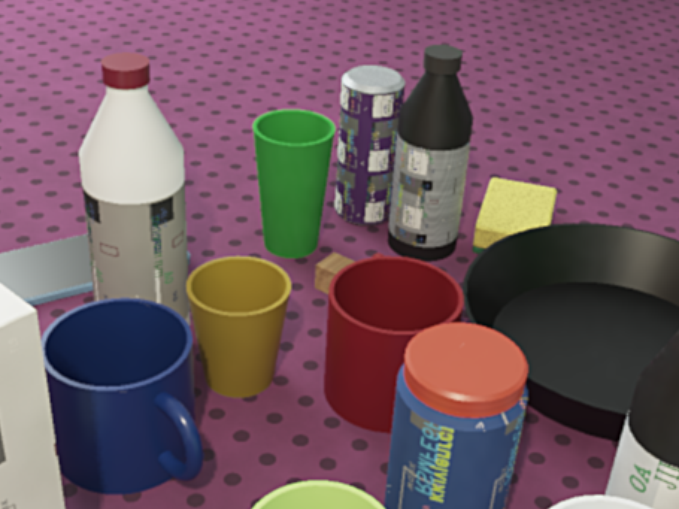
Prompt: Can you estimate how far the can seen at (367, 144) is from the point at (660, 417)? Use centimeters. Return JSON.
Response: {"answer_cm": 41.8}

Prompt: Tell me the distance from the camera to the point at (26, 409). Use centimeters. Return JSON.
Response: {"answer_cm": 45.6}

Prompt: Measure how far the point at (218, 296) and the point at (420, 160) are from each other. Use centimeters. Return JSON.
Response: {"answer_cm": 20.6}

